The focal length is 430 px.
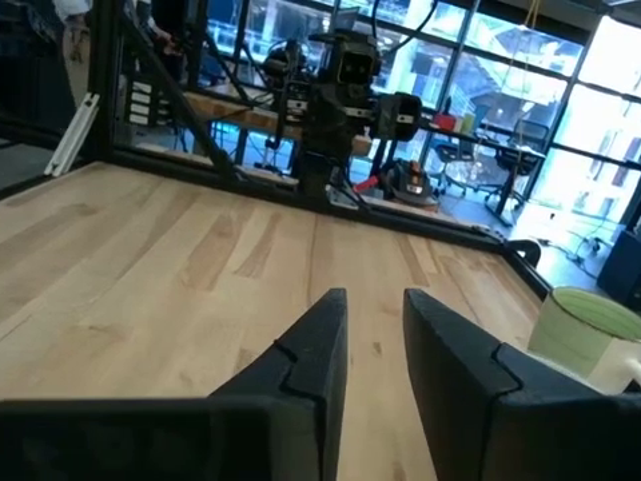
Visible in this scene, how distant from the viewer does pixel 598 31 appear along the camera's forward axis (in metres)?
4.04

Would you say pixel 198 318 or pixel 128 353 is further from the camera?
pixel 198 318

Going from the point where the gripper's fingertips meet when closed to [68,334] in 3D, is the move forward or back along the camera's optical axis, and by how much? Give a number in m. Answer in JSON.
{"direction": "forward", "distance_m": 0.236}

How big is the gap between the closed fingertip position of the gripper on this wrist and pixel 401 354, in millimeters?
334

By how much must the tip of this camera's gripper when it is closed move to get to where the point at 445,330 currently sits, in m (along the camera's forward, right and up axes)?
(-0.025, 0.008, 0.000)

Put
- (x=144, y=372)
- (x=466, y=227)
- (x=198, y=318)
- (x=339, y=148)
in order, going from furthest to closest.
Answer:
(x=466, y=227), (x=339, y=148), (x=198, y=318), (x=144, y=372)

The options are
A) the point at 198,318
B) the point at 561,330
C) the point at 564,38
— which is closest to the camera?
the point at 561,330

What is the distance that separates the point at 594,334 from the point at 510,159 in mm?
4439

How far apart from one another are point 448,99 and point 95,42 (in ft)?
13.73

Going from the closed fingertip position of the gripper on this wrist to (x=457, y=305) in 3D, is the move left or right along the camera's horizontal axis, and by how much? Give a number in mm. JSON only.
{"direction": "right", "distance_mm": 159}

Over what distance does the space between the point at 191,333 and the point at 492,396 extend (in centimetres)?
34.9

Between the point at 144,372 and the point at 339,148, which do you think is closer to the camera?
the point at 144,372

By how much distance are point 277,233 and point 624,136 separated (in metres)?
4.87

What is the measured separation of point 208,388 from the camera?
32.6cm

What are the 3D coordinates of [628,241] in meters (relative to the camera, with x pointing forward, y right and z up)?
(3.287, 2.432, -0.005)

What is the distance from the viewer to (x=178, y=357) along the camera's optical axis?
0.35 m

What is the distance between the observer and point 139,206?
60.5cm

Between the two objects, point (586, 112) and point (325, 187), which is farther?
point (586, 112)

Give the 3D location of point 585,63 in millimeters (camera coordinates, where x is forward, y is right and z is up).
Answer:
(4107, 2610, 1742)

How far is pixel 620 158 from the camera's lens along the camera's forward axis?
13.956 feet

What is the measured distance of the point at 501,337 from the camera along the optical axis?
0.50 meters

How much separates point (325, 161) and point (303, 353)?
69.1 centimetres

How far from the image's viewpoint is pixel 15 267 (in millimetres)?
408

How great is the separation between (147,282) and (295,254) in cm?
19.9

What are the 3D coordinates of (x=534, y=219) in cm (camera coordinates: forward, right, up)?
(446.8, 226.5, 21.9)

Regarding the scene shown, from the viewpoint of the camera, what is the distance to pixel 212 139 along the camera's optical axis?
746mm

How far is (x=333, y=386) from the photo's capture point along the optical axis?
0.221ft
